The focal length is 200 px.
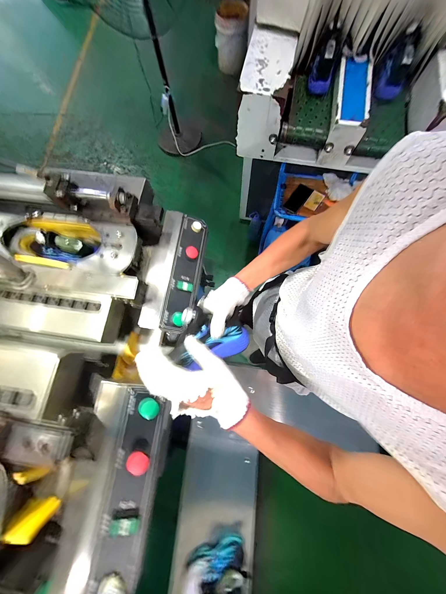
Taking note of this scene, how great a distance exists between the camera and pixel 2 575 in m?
0.35

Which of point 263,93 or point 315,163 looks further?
point 315,163

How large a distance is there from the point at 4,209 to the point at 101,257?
0.40 metres

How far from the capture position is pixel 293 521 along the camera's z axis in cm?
81.4

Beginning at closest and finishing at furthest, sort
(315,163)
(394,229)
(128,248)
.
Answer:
(394,229)
(128,248)
(315,163)

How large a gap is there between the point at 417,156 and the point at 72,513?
806mm

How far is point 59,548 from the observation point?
1.337ft

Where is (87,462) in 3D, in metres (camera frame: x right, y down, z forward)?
(-0.293, 0.358, 0.437)

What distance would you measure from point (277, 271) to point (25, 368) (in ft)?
1.85

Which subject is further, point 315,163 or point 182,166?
point 182,166

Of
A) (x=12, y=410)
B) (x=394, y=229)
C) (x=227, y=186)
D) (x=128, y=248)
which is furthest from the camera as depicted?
(x=227, y=186)

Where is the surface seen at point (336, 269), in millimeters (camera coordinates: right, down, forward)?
(149, -36, 265)

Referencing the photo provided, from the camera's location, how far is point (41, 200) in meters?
0.57

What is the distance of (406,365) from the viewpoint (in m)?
0.19

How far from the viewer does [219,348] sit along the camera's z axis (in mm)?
436

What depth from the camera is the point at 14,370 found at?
1.354 ft

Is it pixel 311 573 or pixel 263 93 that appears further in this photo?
pixel 311 573

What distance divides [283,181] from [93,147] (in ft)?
6.85

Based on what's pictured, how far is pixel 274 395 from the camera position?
735 mm

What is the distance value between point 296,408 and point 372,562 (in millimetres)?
617

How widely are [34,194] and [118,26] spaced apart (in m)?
1.62

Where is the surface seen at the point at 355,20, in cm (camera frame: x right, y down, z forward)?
(43.0, -90.0, 65.9)

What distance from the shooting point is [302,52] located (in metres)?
0.87
